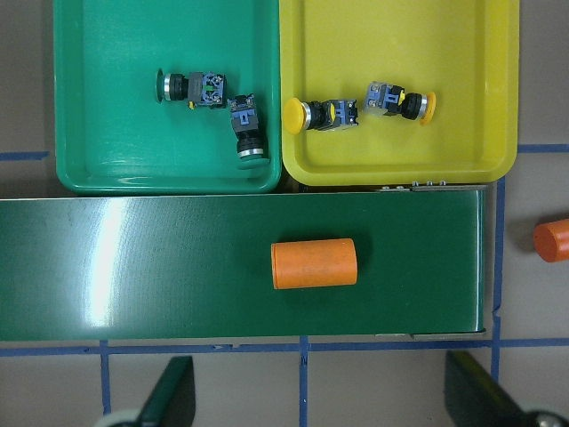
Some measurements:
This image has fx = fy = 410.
How far from the camera would you say pixel (x=106, y=310) is?
Options: 0.620 meters | 0.431 meters
0.431 meters
Which is farther from the spot the photo was taken from, pixel (x=60, y=229) or pixel (x=156, y=163)?
Options: pixel (x=156, y=163) | pixel (x=60, y=229)
pixel (x=156, y=163)
How far is pixel (x=282, y=345) from me, looking through this camera?
Options: 0.177 meters | 0.508 meters | 0.300 meters | 0.104 meters
0.508 meters
What is the direct line distance between pixel (x=324, y=304) and pixel (x=506, y=307)?
Options: 0.112 meters | 0.023 meters | 0.051 meters | 0.243 meters
0.243 meters
What is the distance between pixel (x=156, y=163) and pixel (x=282, y=345), measured point to point?
Options: 0.268 meters | 0.181 meters
0.268 meters
Pixel (x=106, y=310) from pixel (x=552, y=388), distance?
Options: 0.914 meters | 0.545 meters | 0.325 meters | 0.194 meters
0.545 meters
Would you say pixel (x=324, y=304) or pixel (x=506, y=307) is farther from the camera?
Options: pixel (x=324, y=304) | pixel (x=506, y=307)
pixel (x=506, y=307)
